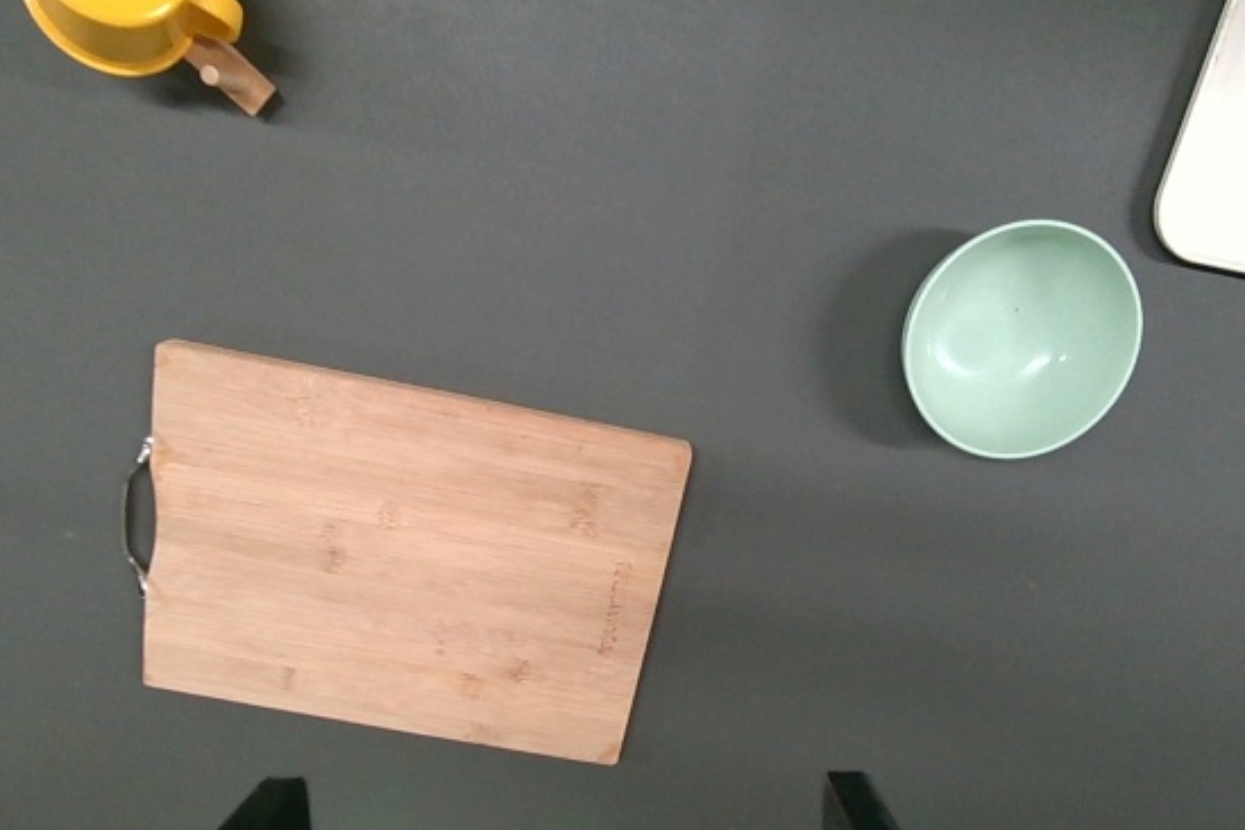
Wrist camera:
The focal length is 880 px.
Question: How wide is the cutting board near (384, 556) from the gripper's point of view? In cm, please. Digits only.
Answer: 32.3

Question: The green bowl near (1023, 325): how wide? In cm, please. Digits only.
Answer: 13.6

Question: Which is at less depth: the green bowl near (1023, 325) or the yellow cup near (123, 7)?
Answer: yellow cup

